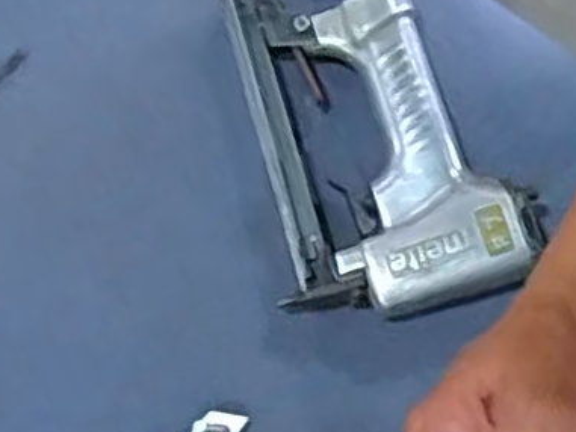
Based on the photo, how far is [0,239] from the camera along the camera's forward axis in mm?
549

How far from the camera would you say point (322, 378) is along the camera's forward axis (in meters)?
0.523

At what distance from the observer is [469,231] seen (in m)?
0.495

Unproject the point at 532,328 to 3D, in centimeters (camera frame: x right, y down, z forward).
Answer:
(8.6, 4.0, 35.4)

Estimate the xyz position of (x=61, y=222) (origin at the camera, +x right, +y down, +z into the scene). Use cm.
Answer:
(-12.1, 0.4, 55.1)

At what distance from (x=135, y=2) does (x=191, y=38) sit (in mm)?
38

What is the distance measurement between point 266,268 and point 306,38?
0.126 metres

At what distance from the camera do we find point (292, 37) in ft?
1.791

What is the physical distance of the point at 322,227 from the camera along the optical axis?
0.527 meters

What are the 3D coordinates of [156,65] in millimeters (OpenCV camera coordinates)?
(-73, -84, 566)

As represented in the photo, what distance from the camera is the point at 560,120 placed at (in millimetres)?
559

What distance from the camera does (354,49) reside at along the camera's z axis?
541 millimetres

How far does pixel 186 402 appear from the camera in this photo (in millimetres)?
518

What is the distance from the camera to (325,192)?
1.758ft

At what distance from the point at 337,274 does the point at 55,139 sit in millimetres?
176
